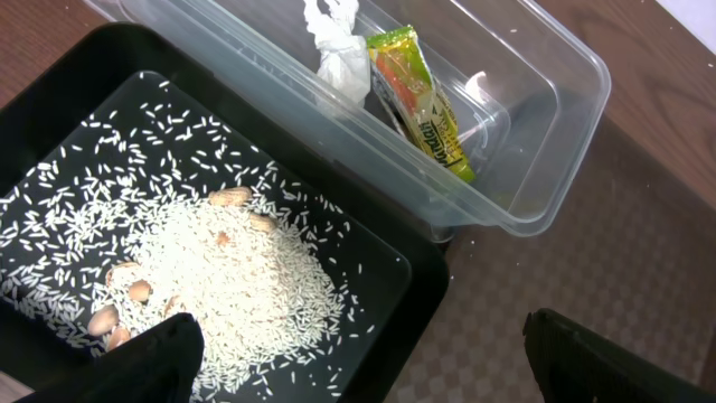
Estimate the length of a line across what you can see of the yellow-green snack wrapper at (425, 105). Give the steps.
Physical size ≈ 3.8 cm
Opposite edges: (402, 117), (445, 96)
Size in the image = √((445 - 402)² + (117 - 96)²) = 48 px
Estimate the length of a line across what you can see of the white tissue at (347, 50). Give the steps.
Physical size ≈ 3.3 cm
Opposite edges: (321, 56), (365, 47)
Size in the image = √((365 - 321)² + (56 - 47)²) = 45 px
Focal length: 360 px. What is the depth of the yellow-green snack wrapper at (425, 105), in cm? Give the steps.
Distance from the camera = focal length × physical size / size in the image = 360 × 3.8 / 48 = 28.5 cm
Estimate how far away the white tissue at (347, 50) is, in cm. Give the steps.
Distance from the camera = focal length × physical size / size in the image = 360 × 3.3 / 45 = 26.4 cm
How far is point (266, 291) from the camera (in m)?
0.247
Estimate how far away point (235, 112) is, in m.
0.247
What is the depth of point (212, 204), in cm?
24.7
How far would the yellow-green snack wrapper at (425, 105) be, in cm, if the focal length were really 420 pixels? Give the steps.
Distance from the camera = focal length × physical size / size in the image = 420 × 3.8 / 48 = 33.2 cm
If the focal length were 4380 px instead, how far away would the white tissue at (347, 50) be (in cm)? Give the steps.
Distance from the camera = focal length × physical size / size in the image = 4380 × 3.3 / 45 = 321.2 cm
